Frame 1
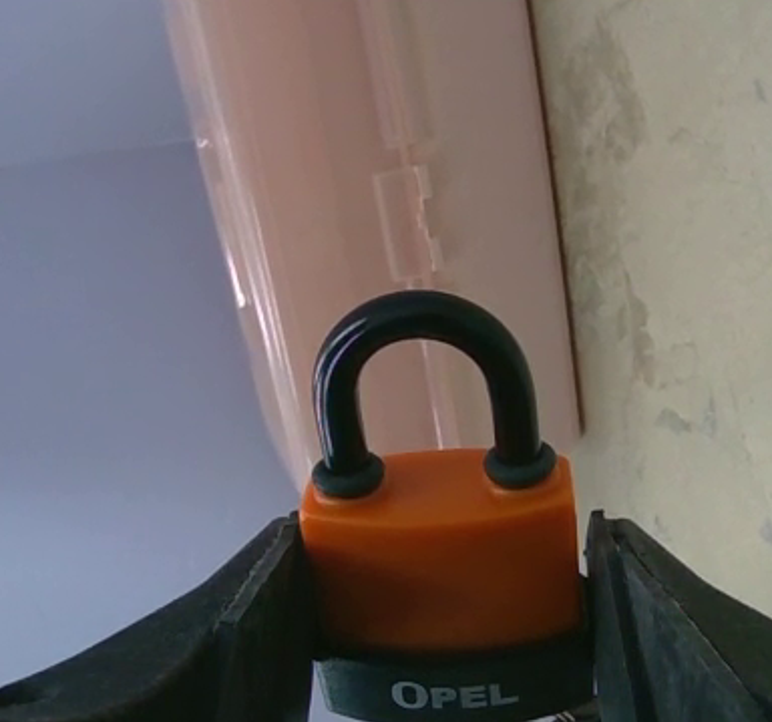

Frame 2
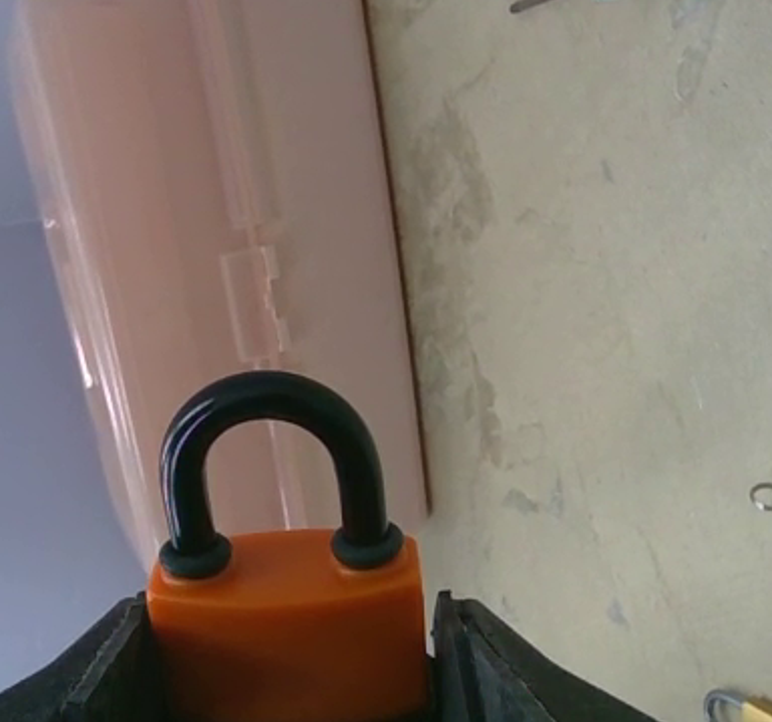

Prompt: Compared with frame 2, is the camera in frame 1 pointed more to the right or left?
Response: left

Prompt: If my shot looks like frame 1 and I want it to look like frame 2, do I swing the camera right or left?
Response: right

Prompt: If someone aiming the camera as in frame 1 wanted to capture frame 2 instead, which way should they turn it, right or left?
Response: right

